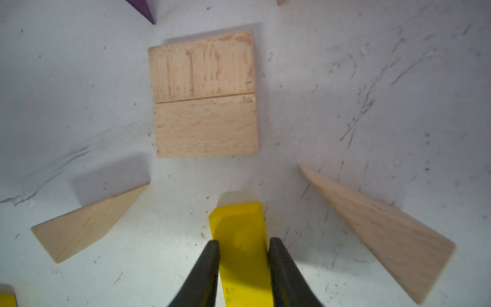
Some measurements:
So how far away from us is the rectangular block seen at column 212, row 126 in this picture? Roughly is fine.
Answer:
95 millimetres
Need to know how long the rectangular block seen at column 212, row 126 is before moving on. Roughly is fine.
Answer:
60 millimetres
